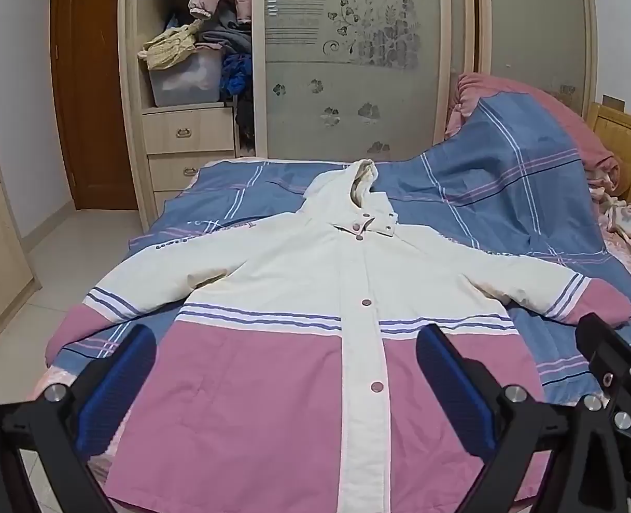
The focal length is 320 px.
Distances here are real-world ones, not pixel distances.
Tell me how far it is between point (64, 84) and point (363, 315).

227.6 cm

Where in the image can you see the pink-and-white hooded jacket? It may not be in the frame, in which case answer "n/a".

(310, 321)

